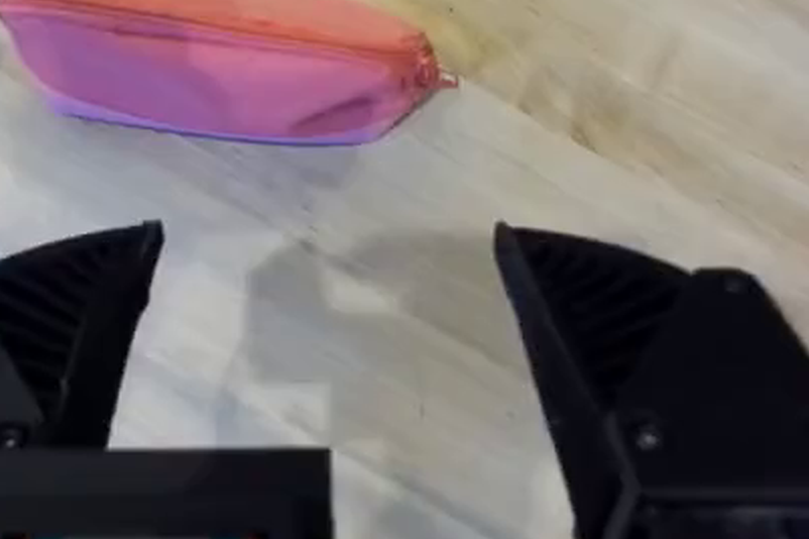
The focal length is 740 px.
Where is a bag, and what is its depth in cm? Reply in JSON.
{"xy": [212, 61], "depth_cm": 35.8}
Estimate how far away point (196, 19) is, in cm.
35.4
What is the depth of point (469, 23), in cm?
44.3
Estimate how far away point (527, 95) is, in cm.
44.0
